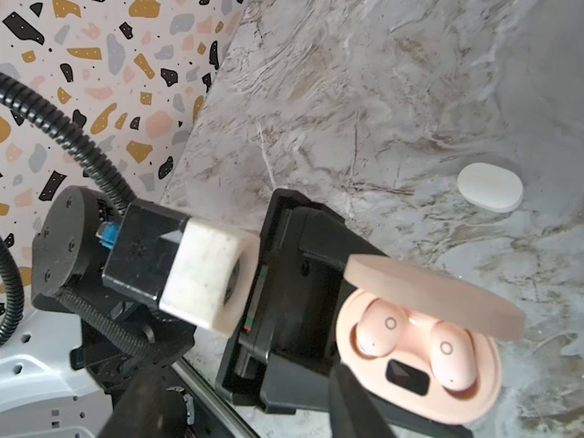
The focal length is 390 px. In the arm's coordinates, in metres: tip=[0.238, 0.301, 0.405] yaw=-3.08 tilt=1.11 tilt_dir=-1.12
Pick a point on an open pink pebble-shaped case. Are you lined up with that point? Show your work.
Open pink pebble-shaped case: at (475, 398)
Going straight down, the gripper lands at: (495, 393)
Error right in the image ~ 0.038 m (as if seen from straight overhead; perspective puts the point's pixel left of the landing spot)
Error up in the image ~ -0.003 m
Image right, in the arm's axes = (cos(yaw), sin(yaw)) = (cos(-3.08), sin(-3.08)) = (-0.998, -0.062)
Image up, in the arm's axes = (-sin(yaw), cos(yaw)) = (0.062, -0.998)
Move = error right * image right + error up * image up = 0.038 * (-0.998, -0.062) + (-0.003) * (0.062, -0.998) = (-0.038, 0.001) m
New position = tip + move = (0.238, 0.301) + (-0.038, 0.001) = (0.200, 0.302) m
Length of the move = sqrt((-0.038)**2 + 0.001**2) = 0.038 m
Lined up (within 0.02 m)? 0.038 >= 0.02, so no
